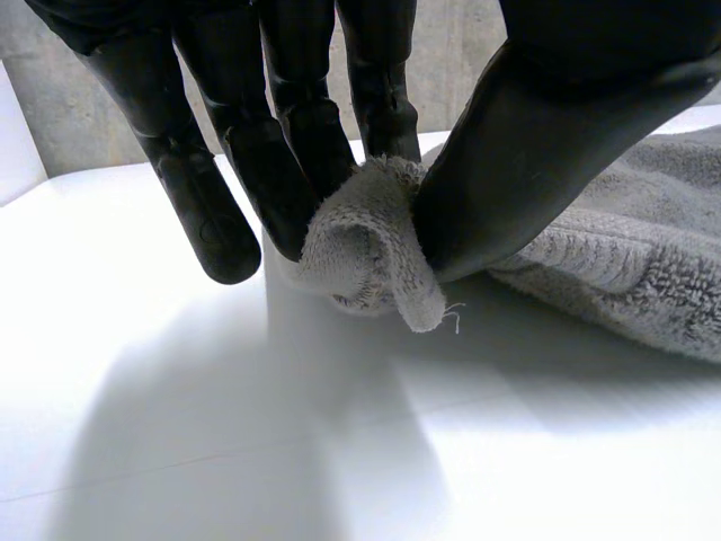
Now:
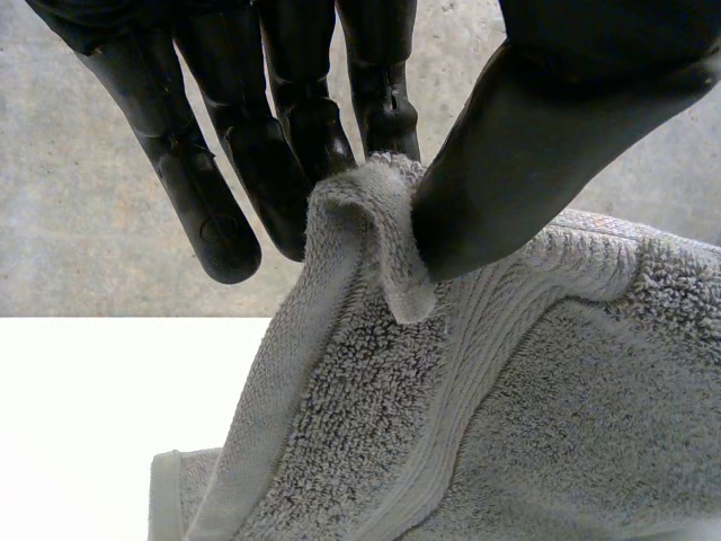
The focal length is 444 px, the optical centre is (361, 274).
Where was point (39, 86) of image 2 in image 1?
out of view
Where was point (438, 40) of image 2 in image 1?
out of view
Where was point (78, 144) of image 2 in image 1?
out of view
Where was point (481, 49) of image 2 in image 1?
out of view
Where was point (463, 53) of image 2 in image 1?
out of view
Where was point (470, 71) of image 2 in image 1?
out of view
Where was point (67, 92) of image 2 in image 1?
out of view
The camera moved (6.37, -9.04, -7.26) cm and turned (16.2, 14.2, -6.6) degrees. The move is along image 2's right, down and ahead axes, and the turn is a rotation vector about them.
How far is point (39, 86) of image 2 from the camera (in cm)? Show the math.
Same point in image 1: out of view, so can't triangulate
Depth by eye: about 56.3 cm
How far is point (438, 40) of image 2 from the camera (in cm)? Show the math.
Same point in image 1: out of view, so can't triangulate
Depth by eye: about 77.5 cm
